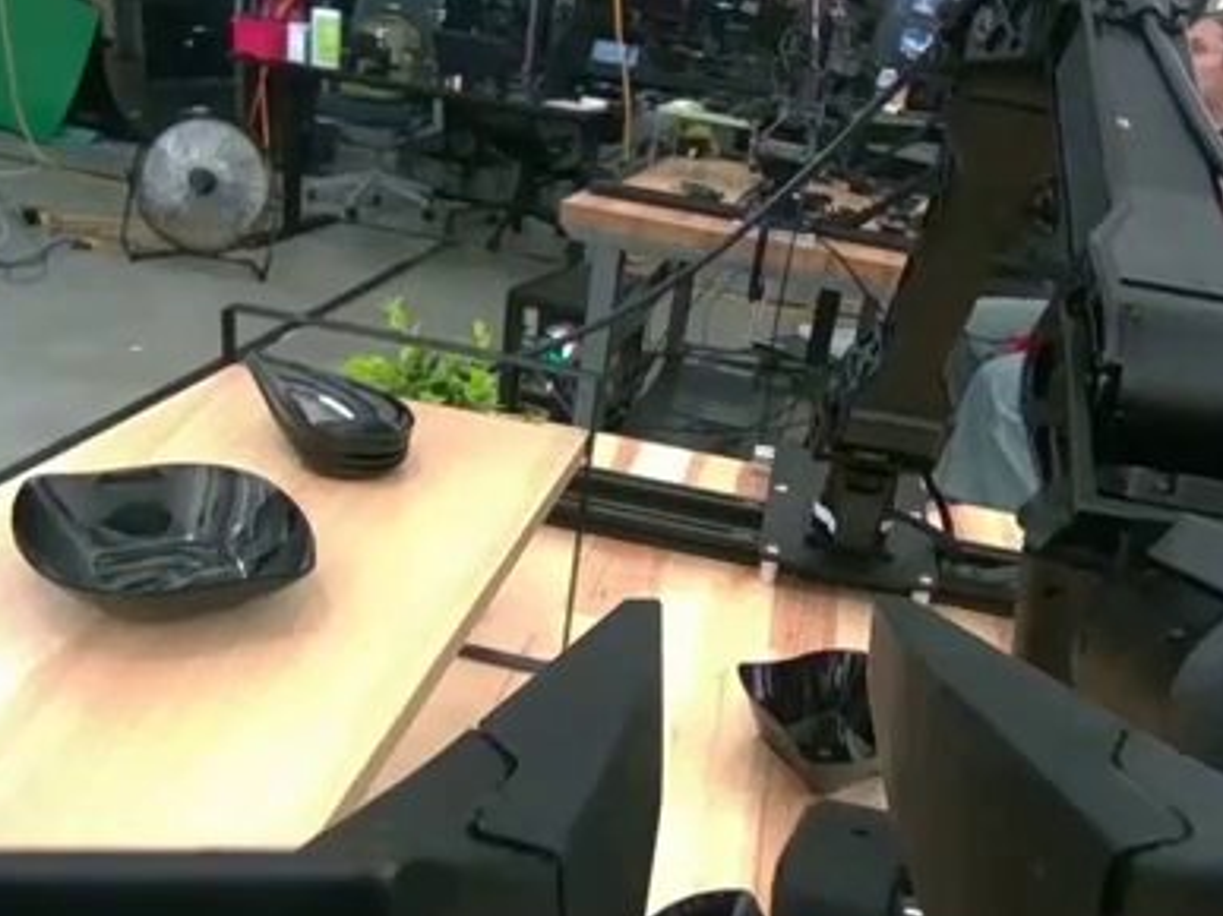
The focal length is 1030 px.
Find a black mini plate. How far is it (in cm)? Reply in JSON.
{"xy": [172, 538], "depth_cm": 34.3}
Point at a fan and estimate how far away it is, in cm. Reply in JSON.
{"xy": [200, 184], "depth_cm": 371.6}
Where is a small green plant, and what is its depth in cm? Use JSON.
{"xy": [425, 374], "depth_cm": 57.7}
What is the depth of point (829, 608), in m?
0.710
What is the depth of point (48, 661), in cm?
30.8
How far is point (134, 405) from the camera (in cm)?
277.8
